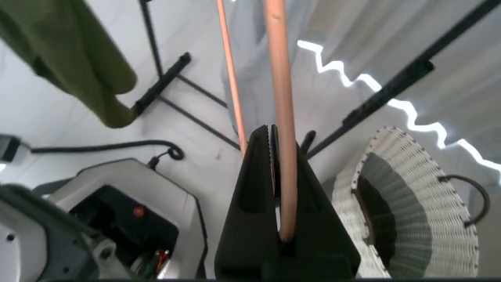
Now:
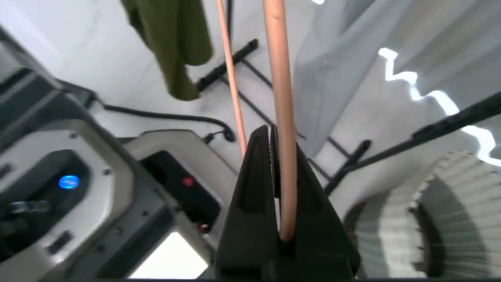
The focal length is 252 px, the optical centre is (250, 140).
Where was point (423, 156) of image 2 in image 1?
[362, 135]
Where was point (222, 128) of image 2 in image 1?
[168, 148]
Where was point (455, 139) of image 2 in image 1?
[387, 115]
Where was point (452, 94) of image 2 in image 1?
[375, 75]
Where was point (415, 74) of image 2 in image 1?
[341, 62]
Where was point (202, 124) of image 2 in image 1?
[146, 148]
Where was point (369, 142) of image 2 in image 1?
[314, 132]
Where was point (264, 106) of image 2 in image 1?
[208, 118]
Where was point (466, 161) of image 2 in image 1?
[392, 136]
